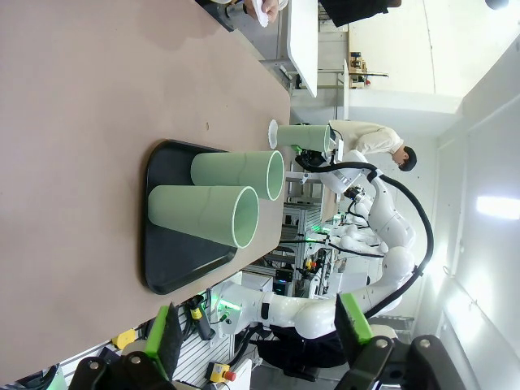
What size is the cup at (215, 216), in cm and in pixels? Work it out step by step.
Real span ≈ 17.0 cm
Edges: (148, 215), (257, 217)
Span in the image = √((257 - 148)² + (217 - 215)²) = 109 px
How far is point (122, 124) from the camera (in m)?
0.373
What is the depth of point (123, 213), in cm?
39.4
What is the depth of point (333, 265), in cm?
322.3
